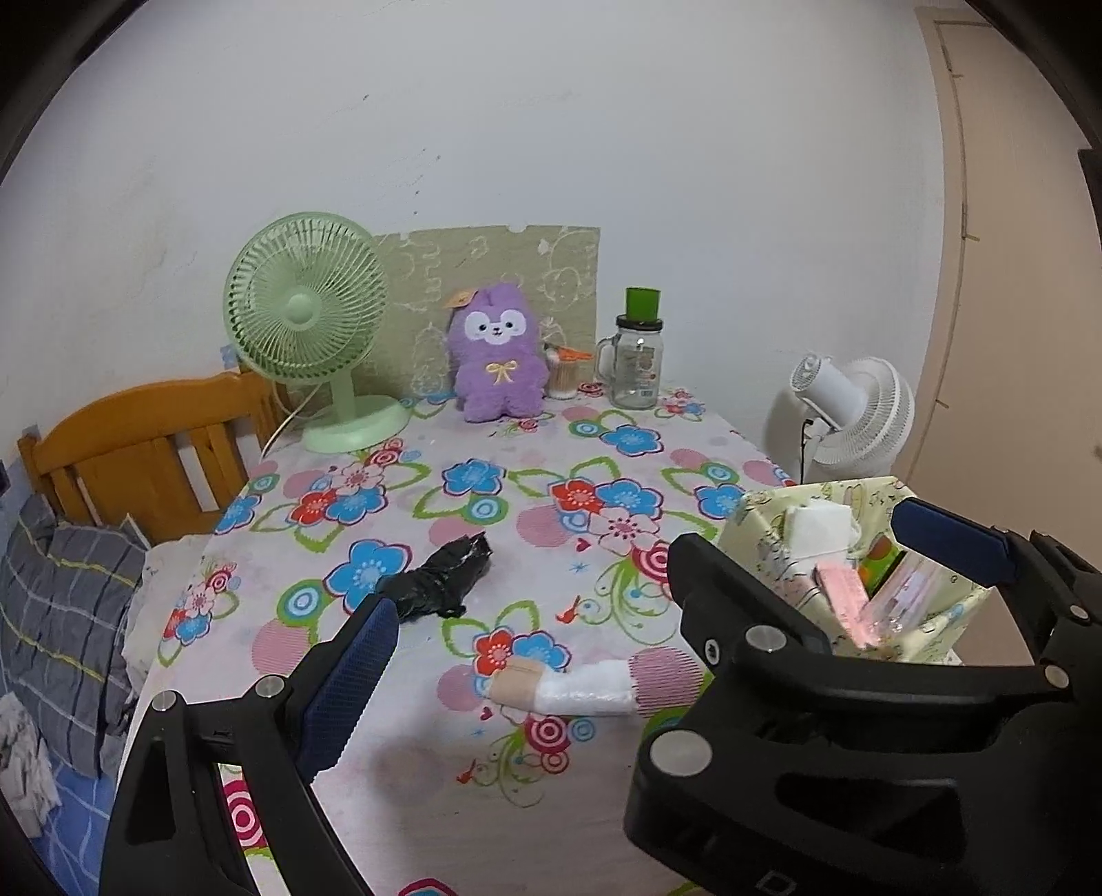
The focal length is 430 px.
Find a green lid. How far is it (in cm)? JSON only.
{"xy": [643, 304], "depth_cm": 57.9}
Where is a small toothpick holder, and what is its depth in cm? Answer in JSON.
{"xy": [562, 373], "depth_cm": 66.2}
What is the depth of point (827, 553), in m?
0.275
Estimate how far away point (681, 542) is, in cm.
10.1
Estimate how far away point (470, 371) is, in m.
0.590
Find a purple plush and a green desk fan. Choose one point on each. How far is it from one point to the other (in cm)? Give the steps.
Purple plush: at (492, 362), depth ≈ 58.6 cm
Green desk fan: at (306, 324), depth ≈ 39.8 cm
Gap in the image plane ≈ 19.4 cm
Depth gap = 58.6 - 39.8 = 18.8 cm
Straight-line distance = √(gap in the image plane² + depth gap²) = √(19.4² + 18.8²) = 27.0 cm
